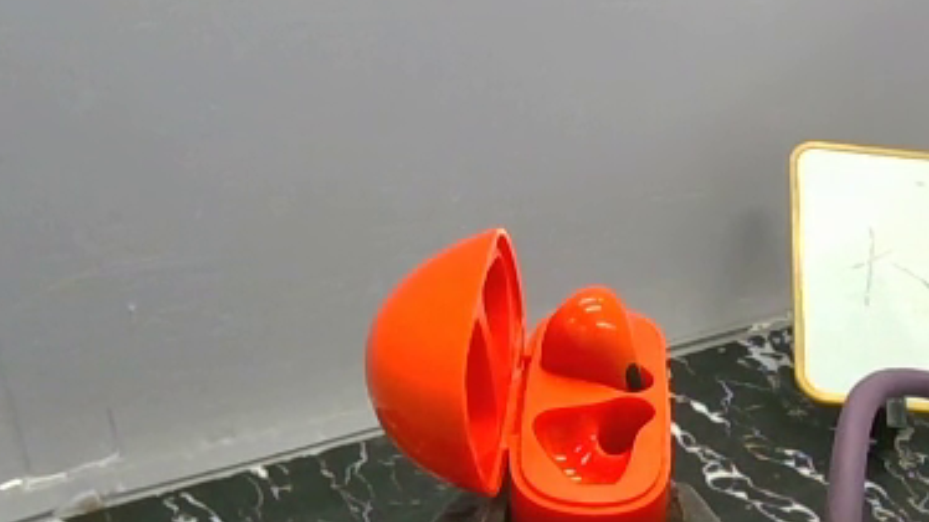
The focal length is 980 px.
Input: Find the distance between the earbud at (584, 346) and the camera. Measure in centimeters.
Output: 13.7 centimeters.
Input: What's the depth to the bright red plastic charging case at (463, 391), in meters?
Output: 0.113 meters.
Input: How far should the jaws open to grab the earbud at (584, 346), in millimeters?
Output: 12 millimeters.
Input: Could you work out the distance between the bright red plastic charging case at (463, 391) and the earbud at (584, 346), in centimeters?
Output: 2.8 centimeters.
